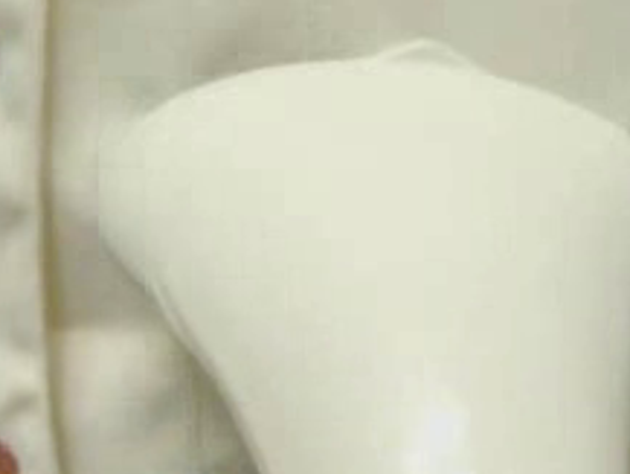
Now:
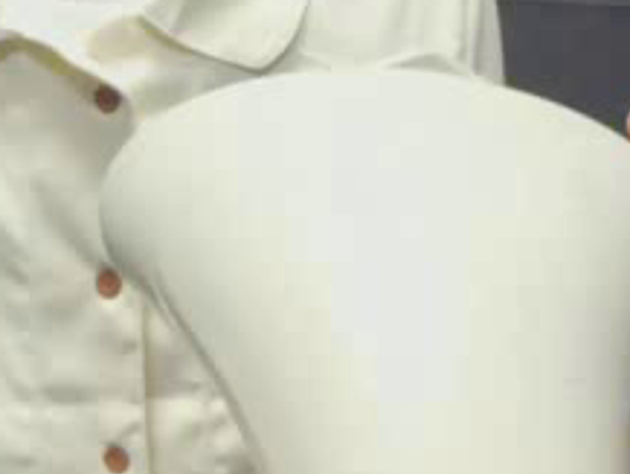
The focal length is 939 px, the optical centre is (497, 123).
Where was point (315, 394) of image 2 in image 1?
moved
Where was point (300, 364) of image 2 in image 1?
moved
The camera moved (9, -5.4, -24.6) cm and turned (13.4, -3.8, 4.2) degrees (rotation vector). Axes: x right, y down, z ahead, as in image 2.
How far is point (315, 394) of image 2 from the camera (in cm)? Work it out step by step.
Match in image 1: it moved, so can't triangulate
Depth by eye ~ 12.1 cm
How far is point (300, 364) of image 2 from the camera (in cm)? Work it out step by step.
Match in image 1: it moved, so can't triangulate
Depth by eye ~ 12.3 cm
